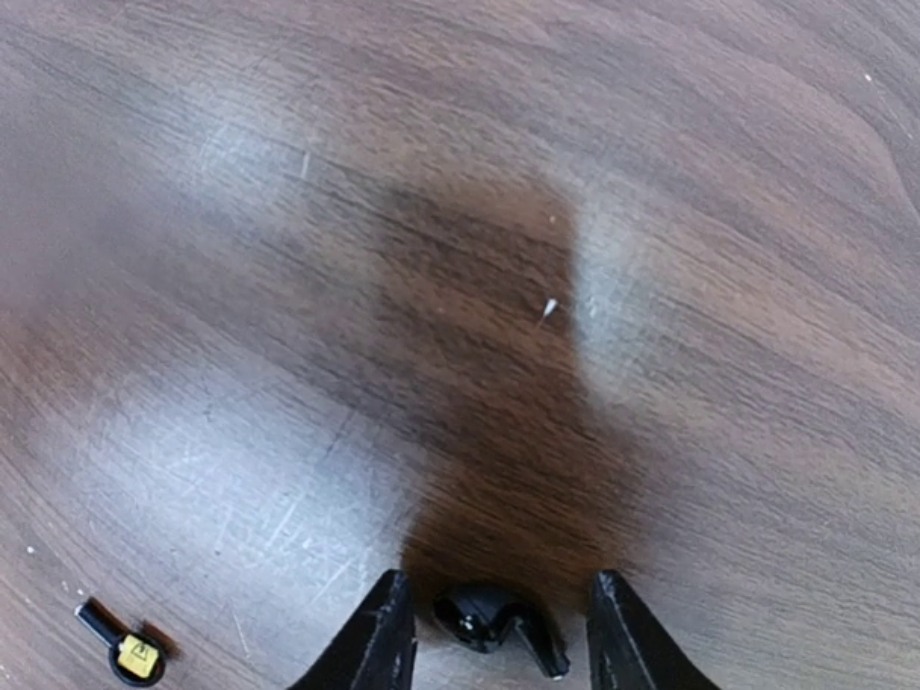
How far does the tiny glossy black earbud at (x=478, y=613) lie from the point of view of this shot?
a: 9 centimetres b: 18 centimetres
a
